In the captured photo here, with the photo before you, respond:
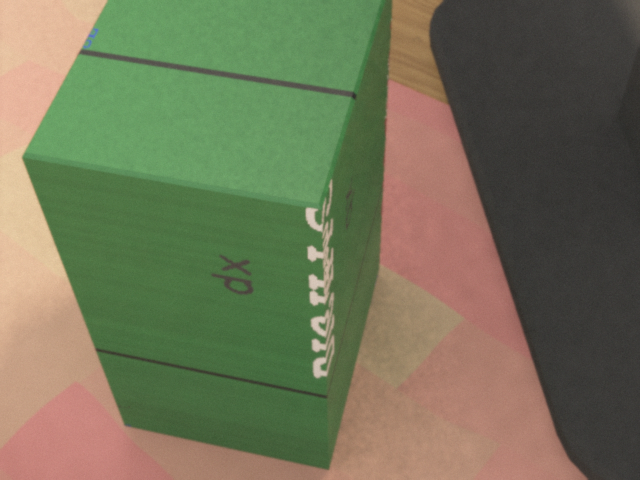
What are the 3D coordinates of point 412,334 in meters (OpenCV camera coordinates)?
(0.030, 0.030, 0.324)

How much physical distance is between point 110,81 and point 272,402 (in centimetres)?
9.8

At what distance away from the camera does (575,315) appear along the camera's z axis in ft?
1.032

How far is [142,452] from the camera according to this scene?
301mm

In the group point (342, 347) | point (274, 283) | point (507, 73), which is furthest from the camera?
point (507, 73)

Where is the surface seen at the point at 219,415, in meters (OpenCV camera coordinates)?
(-0.028, 0.049, 0.284)

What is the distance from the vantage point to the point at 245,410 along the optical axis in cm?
27.7

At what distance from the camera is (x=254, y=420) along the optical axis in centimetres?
28.1

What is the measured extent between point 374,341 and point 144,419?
76 mm

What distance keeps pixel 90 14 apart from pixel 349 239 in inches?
8.65

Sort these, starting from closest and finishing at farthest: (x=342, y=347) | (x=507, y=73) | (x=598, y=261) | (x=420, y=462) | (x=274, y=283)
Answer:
(x=274, y=283) < (x=342, y=347) < (x=420, y=462) < (x=598, y=261) < (x=507, y=73)

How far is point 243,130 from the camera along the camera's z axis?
210mm

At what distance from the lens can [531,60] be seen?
38.2 cm

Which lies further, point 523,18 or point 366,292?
point 523,18

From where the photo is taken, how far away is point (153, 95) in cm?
21.7

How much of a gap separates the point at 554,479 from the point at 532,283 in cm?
6.2

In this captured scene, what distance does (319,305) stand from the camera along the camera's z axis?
0.226 meters

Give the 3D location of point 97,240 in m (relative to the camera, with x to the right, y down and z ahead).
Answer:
(-0.050, 0.000, 0.226)

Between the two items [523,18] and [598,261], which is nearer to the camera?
[598,261]

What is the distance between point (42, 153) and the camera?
0.207m

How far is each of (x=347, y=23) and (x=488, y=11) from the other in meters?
0.185

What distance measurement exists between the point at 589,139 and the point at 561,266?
57mm
